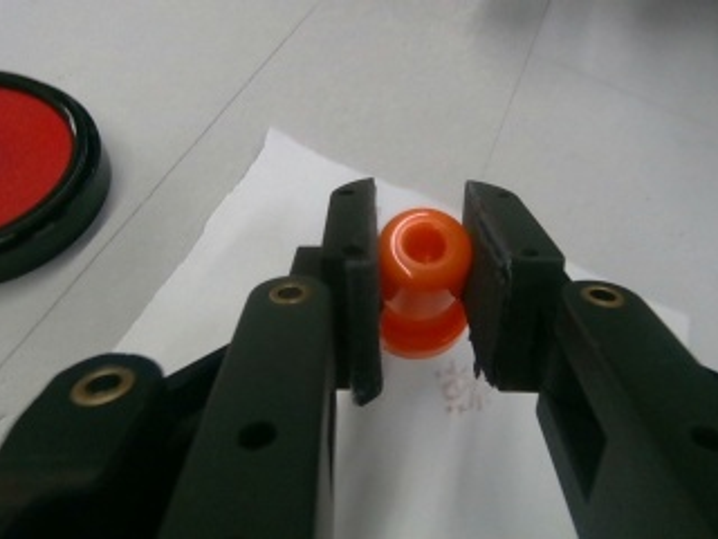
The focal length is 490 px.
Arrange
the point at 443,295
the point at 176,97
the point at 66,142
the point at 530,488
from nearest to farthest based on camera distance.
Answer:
the point at 443,295 → the point at 530,488 → the point at 66,142 → the point at 176,97

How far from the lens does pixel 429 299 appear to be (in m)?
0.097

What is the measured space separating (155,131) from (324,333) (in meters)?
0.127

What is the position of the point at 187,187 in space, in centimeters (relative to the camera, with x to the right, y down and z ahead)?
(-5.3, -2.5, 15.4)

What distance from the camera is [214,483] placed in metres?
0.044

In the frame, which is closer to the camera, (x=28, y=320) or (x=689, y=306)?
(x=28, y=320)

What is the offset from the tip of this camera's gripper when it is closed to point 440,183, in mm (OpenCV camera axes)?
(18, -25, 60)

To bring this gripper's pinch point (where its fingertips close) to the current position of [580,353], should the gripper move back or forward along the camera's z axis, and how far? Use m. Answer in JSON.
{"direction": "back", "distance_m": 0.042}

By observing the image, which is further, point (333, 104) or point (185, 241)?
point (333, 104)

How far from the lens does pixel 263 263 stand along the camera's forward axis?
143 millimetres

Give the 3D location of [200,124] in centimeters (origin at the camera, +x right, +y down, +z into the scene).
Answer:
(-5.3, -4.9, 16.7)

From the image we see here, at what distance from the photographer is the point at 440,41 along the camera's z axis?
208mm

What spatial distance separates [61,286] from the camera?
13.3 cm

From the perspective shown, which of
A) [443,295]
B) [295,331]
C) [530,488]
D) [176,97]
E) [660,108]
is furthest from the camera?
[660,108]

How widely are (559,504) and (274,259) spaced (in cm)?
10.1

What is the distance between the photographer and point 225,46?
188mm

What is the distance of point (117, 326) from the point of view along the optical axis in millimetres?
130

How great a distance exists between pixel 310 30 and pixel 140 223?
10.9cm

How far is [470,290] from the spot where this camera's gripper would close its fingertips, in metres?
0.018

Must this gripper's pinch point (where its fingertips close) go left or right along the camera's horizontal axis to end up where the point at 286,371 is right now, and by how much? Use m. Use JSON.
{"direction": "left", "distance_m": 0.019}

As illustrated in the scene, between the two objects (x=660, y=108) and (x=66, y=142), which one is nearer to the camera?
(x=66, y=142)

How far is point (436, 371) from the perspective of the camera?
13.3cm

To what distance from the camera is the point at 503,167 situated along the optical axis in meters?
0.175

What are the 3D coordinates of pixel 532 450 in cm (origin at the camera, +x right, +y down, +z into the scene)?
(4.6, 4.8, 12.6)

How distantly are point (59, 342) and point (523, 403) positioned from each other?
0.122m

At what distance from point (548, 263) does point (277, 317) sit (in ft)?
0.140

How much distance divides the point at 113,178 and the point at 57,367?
0.060 meters
